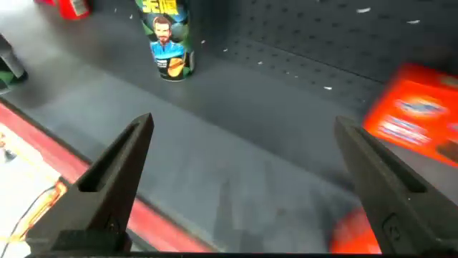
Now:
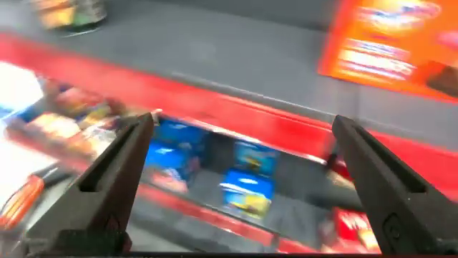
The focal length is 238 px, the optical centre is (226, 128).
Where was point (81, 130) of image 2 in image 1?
hidden
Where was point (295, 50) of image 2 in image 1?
[310, 215]
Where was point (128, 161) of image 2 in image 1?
on the gripper
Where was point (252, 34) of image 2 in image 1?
[273, 183]
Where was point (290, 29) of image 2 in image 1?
[311, 180]
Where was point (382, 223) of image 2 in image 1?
on the gripper
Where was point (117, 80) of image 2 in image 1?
[143, 215]
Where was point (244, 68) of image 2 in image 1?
[257, 232]
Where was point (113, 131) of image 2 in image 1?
hidden
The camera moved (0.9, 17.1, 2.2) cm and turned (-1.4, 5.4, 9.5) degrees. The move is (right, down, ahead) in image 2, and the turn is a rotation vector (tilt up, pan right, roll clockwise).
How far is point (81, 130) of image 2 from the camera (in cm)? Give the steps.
Same point in image 1: hidden, so can't triangulate
Depth ≈ 55.4 cm
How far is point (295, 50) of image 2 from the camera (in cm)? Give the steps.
Same point in image 1: (310, 215)
Lens distortion: small
With the camera's turn undone = (310, 215) rotated by (1.4, -5.4, -9.5) degrees = (297, 193)
Shift in y = 193 − 50 = 143 px
Pixels from centre = 193 − 128 = 65 px
Depth = (focal length × move down − pixels from centre × move ahead) ÷ shift = (238 × 17.1 − 65 × 2.2) ÷ 143 = (4069.8 − 143) ÷ 143 = 3926.8 ÷ 143 = 27.5 cm
